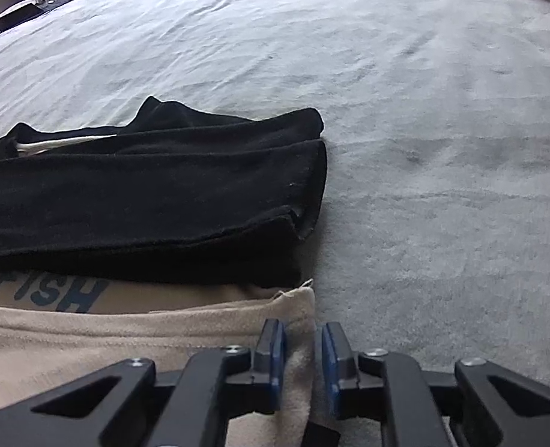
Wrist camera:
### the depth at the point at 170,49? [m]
0.517 m

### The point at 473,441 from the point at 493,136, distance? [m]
0.254 m

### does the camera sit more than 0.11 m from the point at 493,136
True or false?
true

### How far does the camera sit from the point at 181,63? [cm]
46.8 cm

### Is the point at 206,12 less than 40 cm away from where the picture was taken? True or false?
false

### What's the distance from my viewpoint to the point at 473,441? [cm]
6.6 cm

